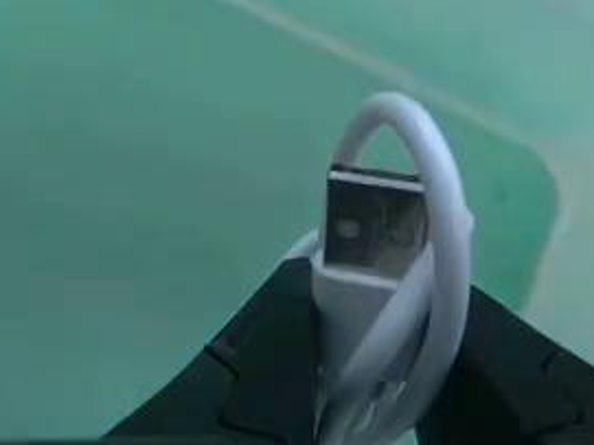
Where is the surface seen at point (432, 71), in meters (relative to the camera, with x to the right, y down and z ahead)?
(0.037, -0.041, 0.189)

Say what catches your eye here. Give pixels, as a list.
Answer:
- white USB cable [380, 226]

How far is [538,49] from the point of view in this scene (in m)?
0.20

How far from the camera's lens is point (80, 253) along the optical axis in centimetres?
17.0

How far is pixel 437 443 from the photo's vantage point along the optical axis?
8.7cm

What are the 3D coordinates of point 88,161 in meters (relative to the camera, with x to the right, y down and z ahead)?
(-0.050, -0.015, 0.171)

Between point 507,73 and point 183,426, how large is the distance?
159 millimetres

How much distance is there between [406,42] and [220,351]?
0.438 ft

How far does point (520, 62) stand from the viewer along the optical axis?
19.4 centimetres

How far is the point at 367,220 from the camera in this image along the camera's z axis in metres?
0.09

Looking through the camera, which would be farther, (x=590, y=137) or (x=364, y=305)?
(x=590, y=137)

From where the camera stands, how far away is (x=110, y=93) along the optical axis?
0.17 meters

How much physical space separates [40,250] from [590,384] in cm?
13.4

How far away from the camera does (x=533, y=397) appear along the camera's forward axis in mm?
66

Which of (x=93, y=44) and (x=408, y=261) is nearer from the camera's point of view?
(x=408, y=261)

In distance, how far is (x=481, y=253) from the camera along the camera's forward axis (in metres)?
0.19

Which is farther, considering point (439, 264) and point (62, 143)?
point (62, 143)
